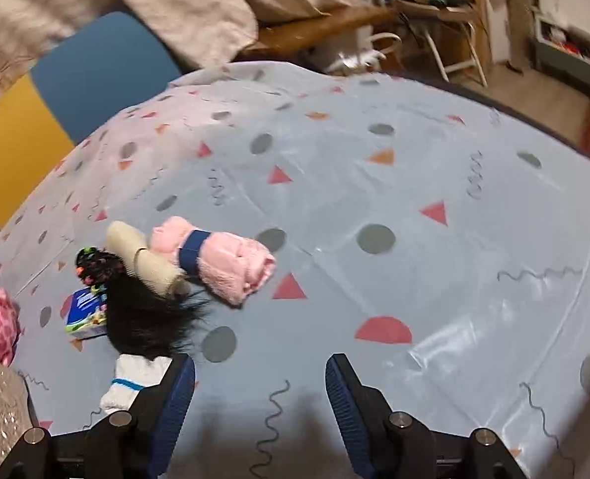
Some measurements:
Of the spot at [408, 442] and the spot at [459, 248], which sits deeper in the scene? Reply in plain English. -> Depth comparison of the spot at [408, 442] and the spot at [459, 248]: the farther is the spot at [459, 248].
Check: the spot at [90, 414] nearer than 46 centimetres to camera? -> yes
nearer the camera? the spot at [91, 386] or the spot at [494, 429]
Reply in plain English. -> Depth-wise, of the spot at [91, 386] and the spot at [494, 429], the nearer is the spot at [494, 429].
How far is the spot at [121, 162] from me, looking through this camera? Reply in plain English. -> The spot at [121, 162] is at a depth of 42.6 centimetres.
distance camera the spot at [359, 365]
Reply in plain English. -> From the lens, the spot at [359, 365] is about 17.9 centimetres away.
